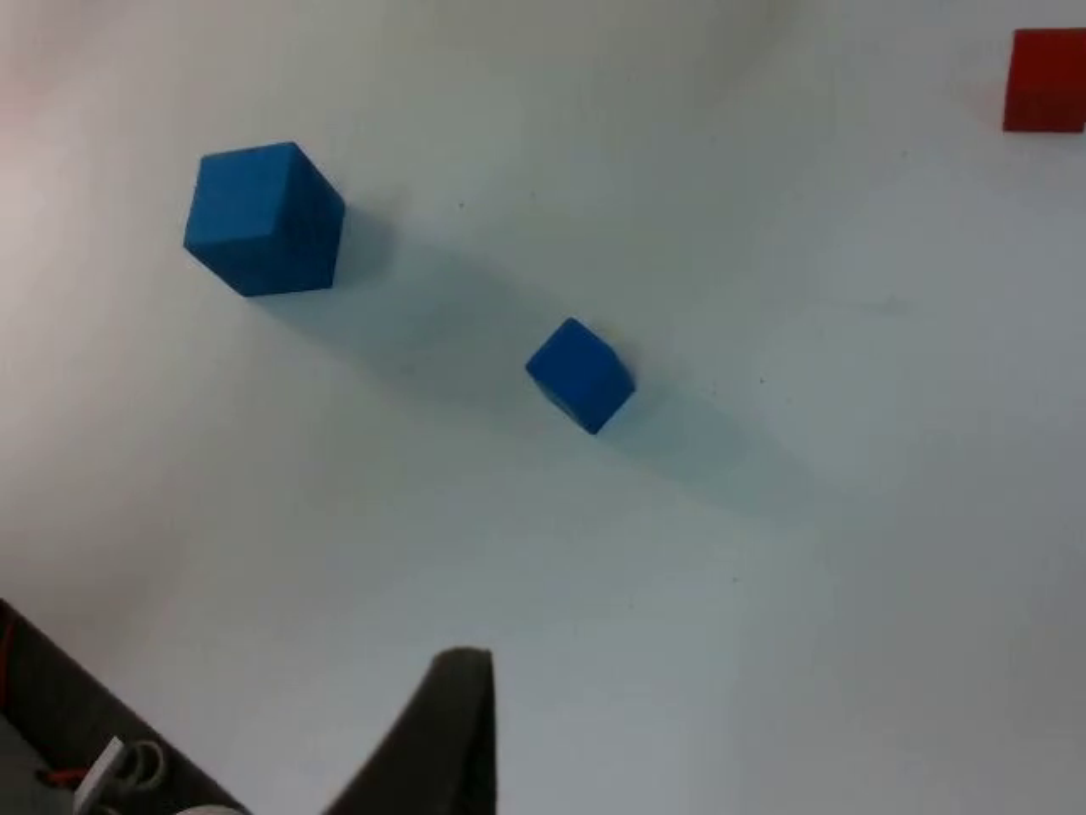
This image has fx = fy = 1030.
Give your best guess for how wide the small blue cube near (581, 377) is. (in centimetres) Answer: 4.1
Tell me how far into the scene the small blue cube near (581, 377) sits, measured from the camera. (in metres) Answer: 0.405
